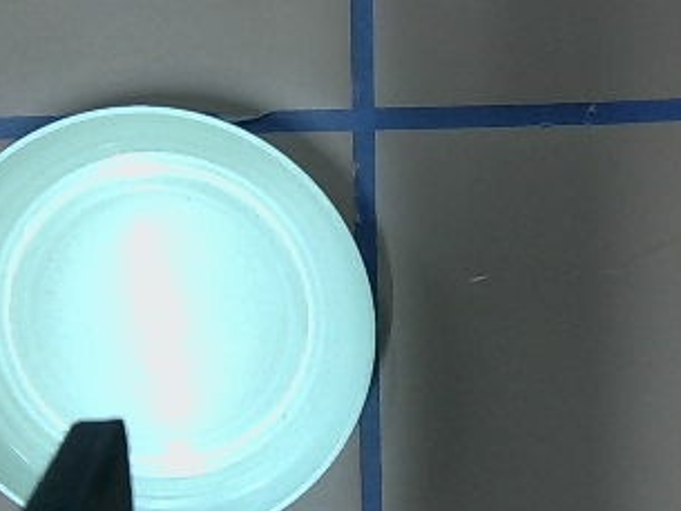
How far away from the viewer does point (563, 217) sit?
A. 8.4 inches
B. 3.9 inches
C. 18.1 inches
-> C
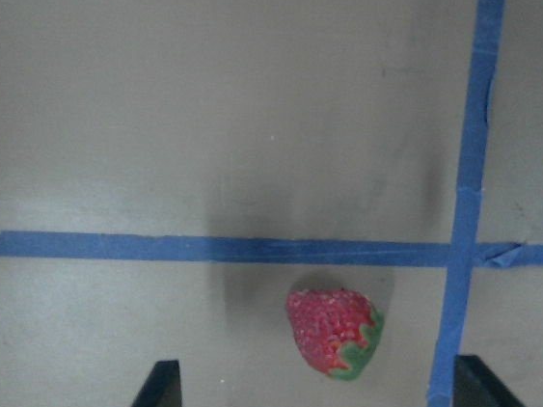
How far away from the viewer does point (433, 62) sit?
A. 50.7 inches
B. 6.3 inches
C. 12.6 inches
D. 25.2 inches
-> B
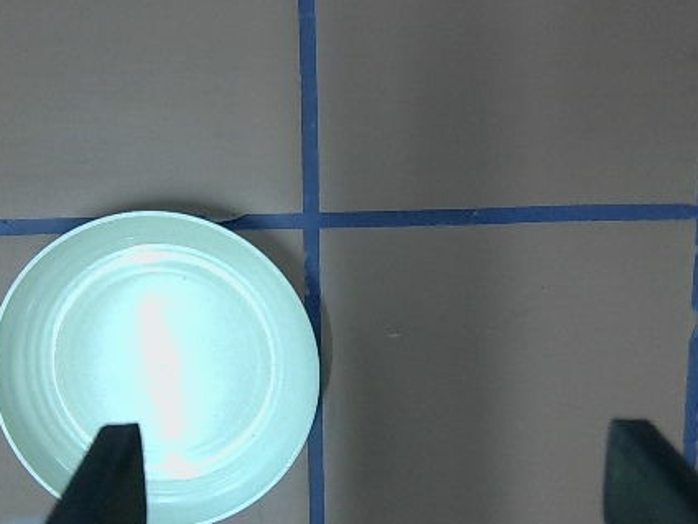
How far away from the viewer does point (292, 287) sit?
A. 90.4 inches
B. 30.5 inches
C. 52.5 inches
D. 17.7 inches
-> D
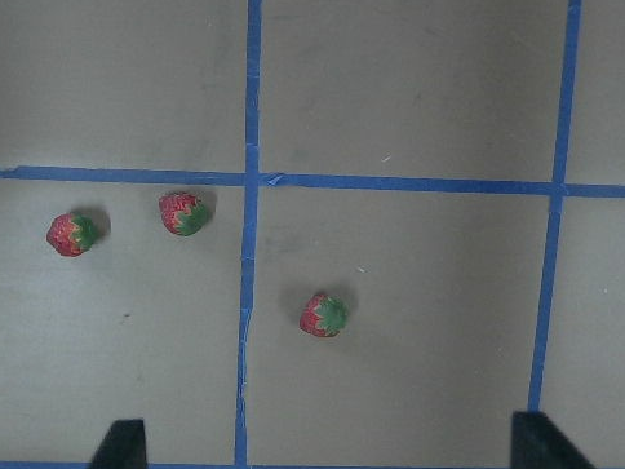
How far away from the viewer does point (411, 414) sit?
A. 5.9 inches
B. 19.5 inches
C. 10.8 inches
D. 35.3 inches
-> B
